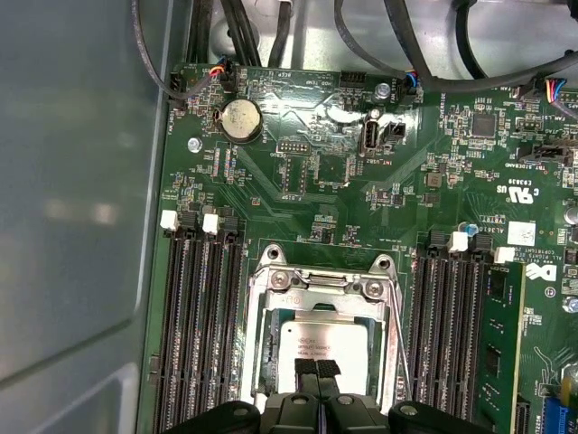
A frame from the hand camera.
(1) More than 3.9 centimeters wide: is that true of the coin battery @ (x=241, y=118)?
Solution: no
(2) Find the real distance, not the image one, between the cpu cover @ (x=318, y=303) and the coin battery @ (x=241, y=118). Tell me briefly.
Solution: Roughly 9.9 centimeters in a straight line.
